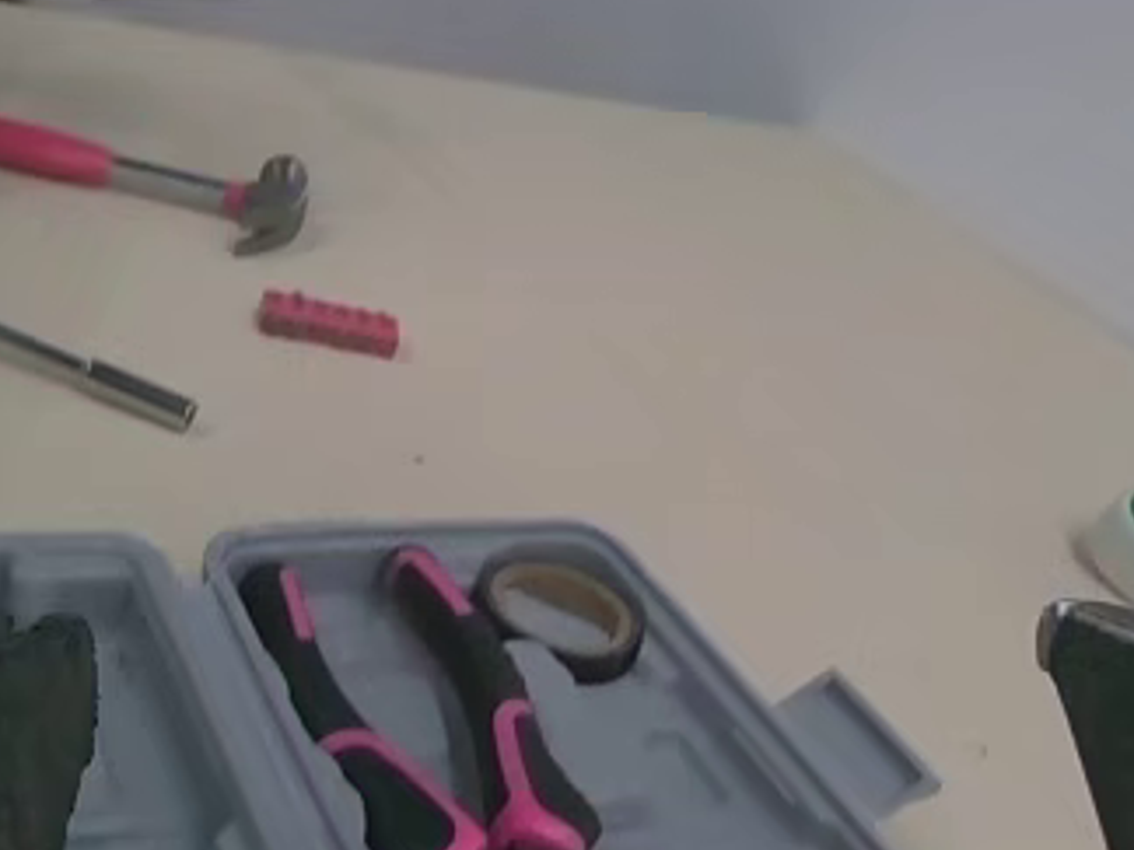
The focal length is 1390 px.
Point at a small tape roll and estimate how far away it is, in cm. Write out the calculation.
Position in the image: (526, 589)
Endpoints: (491, 562), (635, 656)
Size in the image = √((635 − 491)² + (656 − 562)²) = 172 px
True size ≈ 4.5 cm
Depth = focal length × true size ÷ size in the image = 1390 × 4.5 ÷ 172 = 36.4 cm
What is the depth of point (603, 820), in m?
0.285
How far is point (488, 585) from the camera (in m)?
0.347
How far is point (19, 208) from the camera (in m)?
0.488
